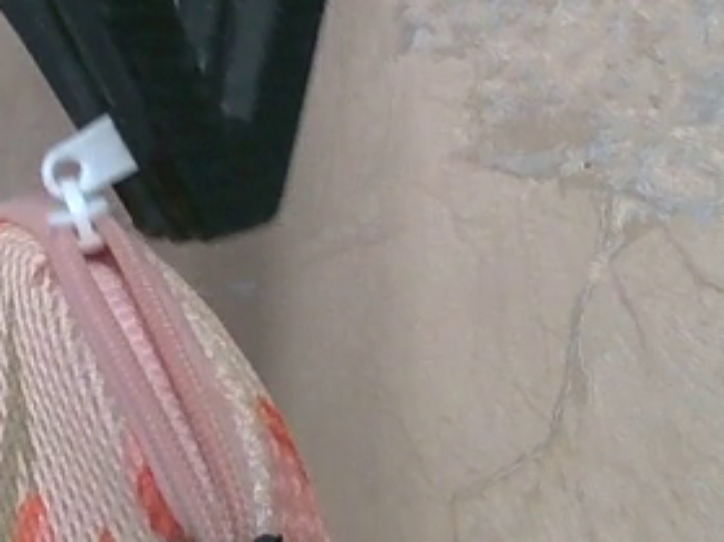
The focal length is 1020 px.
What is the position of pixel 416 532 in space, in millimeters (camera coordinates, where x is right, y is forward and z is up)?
(11, 223, -56)

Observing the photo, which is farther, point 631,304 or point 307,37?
point 631,304

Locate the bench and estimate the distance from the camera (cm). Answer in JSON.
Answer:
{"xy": [634, 219], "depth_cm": 23.3}

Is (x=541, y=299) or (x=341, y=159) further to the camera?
(x=341, y=159)

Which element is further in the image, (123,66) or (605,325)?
(605,325)

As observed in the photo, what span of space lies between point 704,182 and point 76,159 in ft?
0.499

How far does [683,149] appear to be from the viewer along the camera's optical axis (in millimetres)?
234

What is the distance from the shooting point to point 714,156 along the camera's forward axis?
232 millimetres

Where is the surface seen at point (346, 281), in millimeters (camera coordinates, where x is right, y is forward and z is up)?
(-4, 252, -2)

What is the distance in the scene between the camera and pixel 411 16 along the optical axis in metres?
0.274

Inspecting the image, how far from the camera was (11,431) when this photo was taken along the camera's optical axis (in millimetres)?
141

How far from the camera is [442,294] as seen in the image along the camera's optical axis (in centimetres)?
24.2

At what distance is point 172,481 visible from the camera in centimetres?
10.4

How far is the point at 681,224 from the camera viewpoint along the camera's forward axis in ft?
0.750

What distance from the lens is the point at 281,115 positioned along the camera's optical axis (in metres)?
0.137

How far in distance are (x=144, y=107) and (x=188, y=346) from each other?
31 millimetres

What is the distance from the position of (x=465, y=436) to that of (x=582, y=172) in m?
0.066

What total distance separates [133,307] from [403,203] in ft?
0.470
